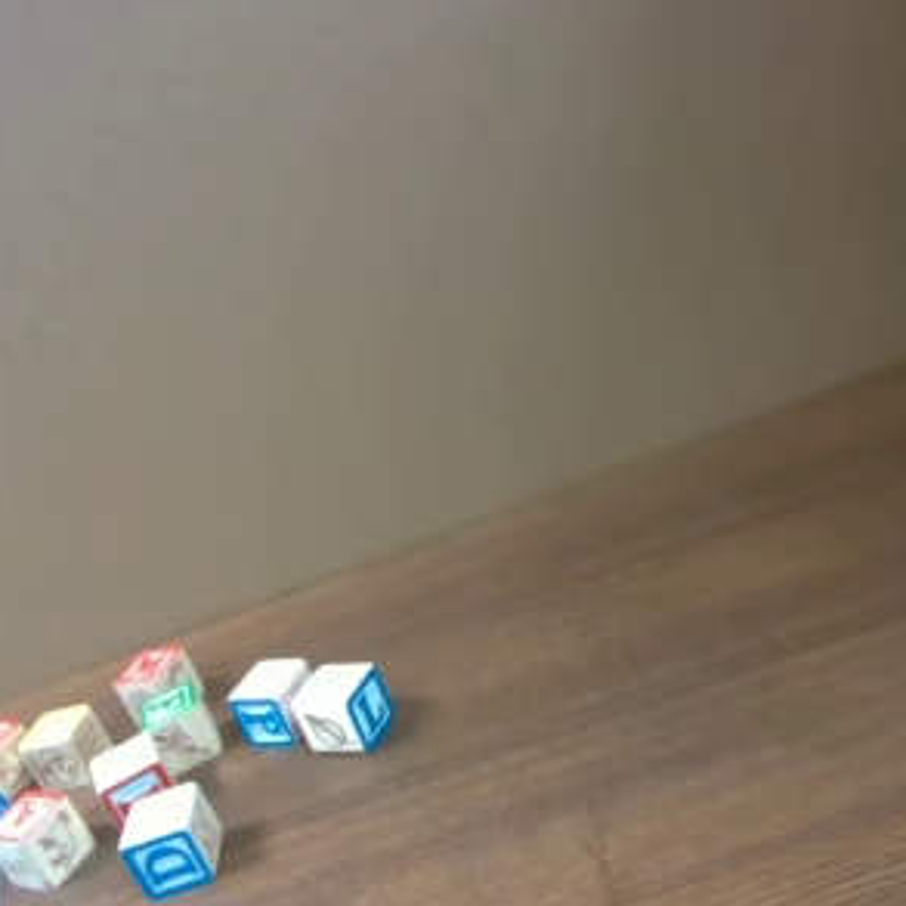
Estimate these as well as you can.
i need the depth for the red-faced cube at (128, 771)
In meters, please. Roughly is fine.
0.45 m or so.
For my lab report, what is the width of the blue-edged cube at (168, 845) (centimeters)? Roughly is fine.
About 4 cm, judging by the image.
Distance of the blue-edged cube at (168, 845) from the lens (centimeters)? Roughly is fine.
Approximately 40 cm.
